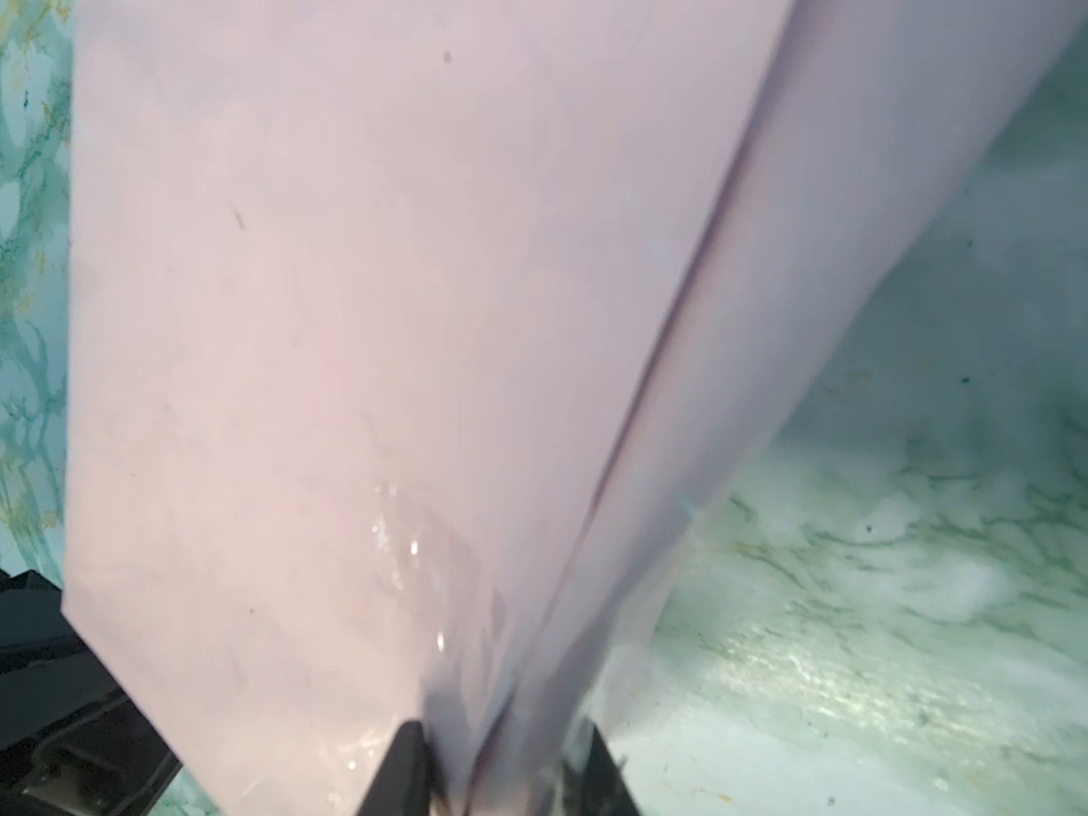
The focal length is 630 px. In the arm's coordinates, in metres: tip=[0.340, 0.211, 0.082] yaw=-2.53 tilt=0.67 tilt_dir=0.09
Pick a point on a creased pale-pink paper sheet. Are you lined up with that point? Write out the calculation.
Creased pale-pink paper sheet: pixel (482, 256)
Going straight down, the gripper lands at: (485, 752)
Offset right in the image ≈ -0.001 m
Offset up in the image ≈ 0.069 m
Image right, in the arm's axes = (cos(yaw), sin(yaw)) = (cos(-2.53), sin(-2.53)) = (-0.819, -0.574)
Image up, in the arm's axes = (-sin(yaw), cos(yaw)) = (0.574, -0.819)
Move = offset right * image right + offset up * image up = -0.001 * (-0.819, -0.574) + 0.069 * (0.574, -0.819) = (0.040, -0.056) m
Goal = tip + move = (0.340, 0.211) + (0.040, -0.056) = (0.380, 0.155) m
Distance to move = sqrt(0.040^2 + (-0.056)^2) = 0.069 m
Lined up (within 0.02 m)? 0.069 >= 0.02, so no
